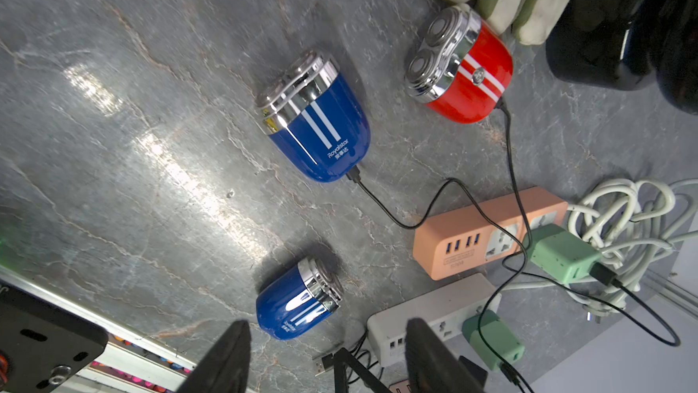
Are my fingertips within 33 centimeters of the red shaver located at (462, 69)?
Yes.
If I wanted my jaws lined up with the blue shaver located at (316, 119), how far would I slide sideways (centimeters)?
0.3 centimeters left.
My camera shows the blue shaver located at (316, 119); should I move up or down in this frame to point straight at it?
Up.
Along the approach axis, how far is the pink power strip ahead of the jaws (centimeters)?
Approx. 13.9 centimeters.
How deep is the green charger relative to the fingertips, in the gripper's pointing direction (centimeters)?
Approx. 12.8 centimeters.
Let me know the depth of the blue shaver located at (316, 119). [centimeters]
Approx. 14.9 centimeters.
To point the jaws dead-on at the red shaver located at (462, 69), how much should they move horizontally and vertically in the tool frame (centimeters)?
8.6 centimeters right, then 7.3 centimeters up.
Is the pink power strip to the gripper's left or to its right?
Right.
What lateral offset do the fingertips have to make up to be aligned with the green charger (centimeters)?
21.7 centimeters right.
